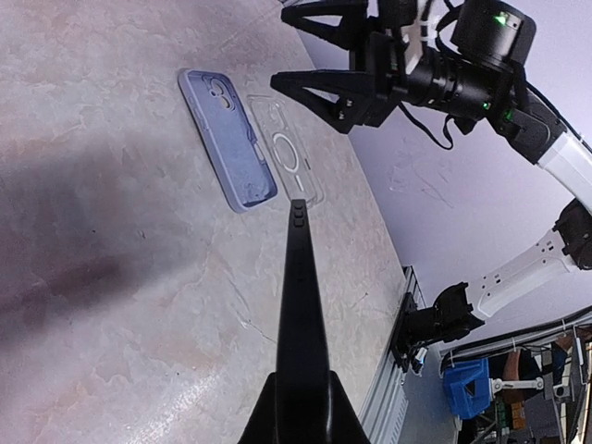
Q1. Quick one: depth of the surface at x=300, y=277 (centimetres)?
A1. 9.4 centimetres

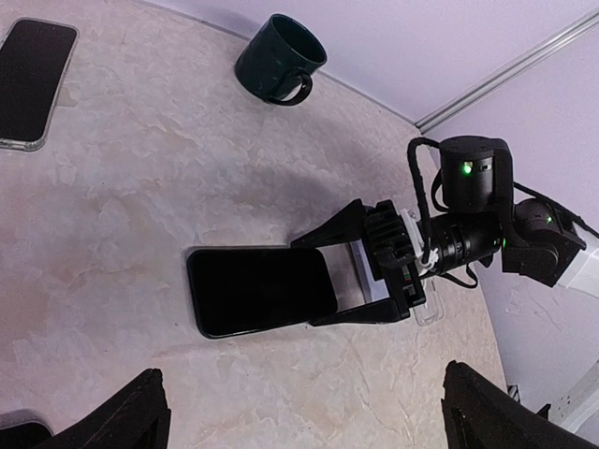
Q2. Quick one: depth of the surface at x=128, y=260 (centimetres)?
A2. 21.6 centimetres

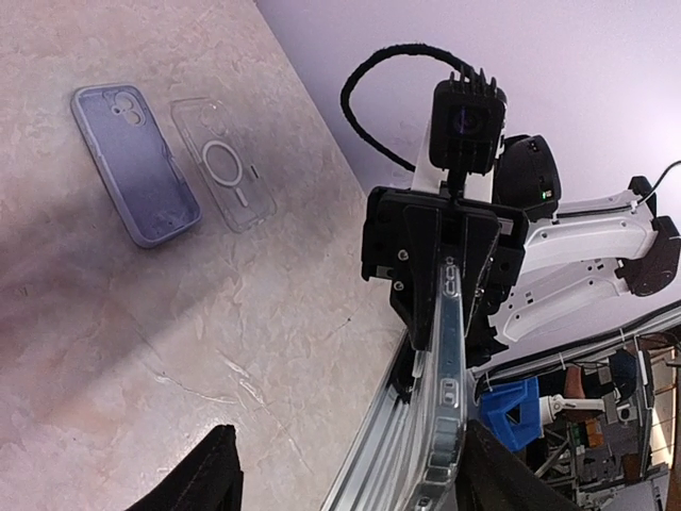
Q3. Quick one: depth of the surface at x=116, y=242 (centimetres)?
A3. 24.6 centimetres

